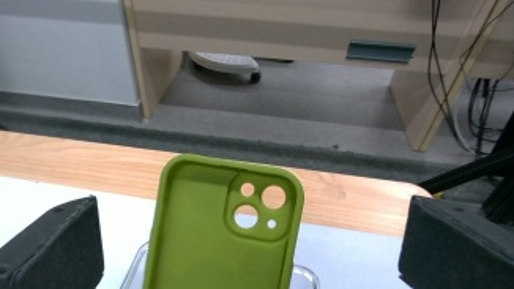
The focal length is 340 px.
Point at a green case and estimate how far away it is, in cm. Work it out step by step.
Location: (218, 264)
Opposite edges: (147, 263), (287, 286)
Apparent size = sqrt((287 - 147)^2 + (286 - 263)^2) = 142 px
Physical size ≈ 7.6 cm
Depth = focal length * physical size / apparent size = 340 * 7.6 / 142 = 18.2 cm
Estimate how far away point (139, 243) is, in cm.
28.5
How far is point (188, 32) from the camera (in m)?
1.27
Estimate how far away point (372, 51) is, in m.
1.18
